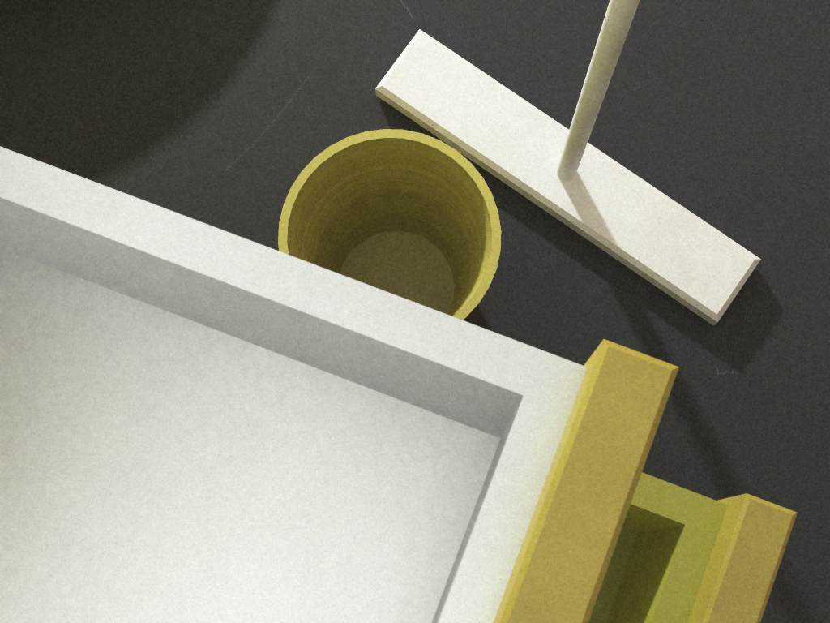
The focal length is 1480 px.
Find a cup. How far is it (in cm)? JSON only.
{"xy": [396, 219], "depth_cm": 56.0}
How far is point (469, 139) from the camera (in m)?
0.571
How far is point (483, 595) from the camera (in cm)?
23.3
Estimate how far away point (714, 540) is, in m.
0.348
